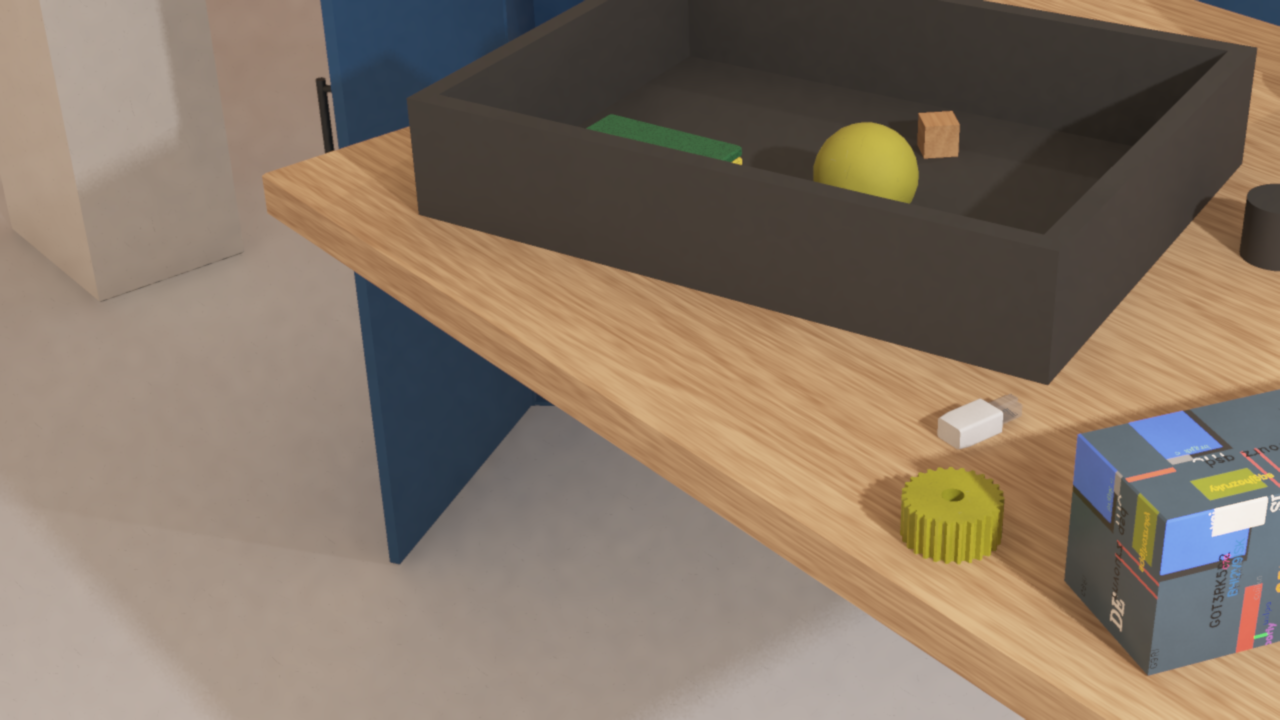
Operator: farther from camera: the cube at column 938, row 134 or the plug at column 977, row 421?
Robot: The cube
Operator: Could you estimate how far the gear at column 952, row 515 is from the camera?
Robot: Roughly 84 cm
Operator: I want the depth gap: how far behind the surface at column 125, row 550 is the surface at column 78, row 334?
Robot: Roughly 49 cm
Operator: I want to know how far the surface at column 1151, row 645 is from the camera.
Robot: Roughly 77 cm
Operator: Camera-wise, the surface at column 634, row 64 or the surface at column 897, row 168, which is closer?
Robot: The surface at column 897, row 168
Operator: I'd like the distance from the camera to the surface at column 522, row 91.
Robot: Roughly 120 cm
Operator: The gear at column 952, row 515 is how far from the cube at column 938, row 134?
Robot: Roughly 41 cm
Operator: What's the camera's distance to the surface at column 1204, row 74?
Robot: Roughly 116 cm
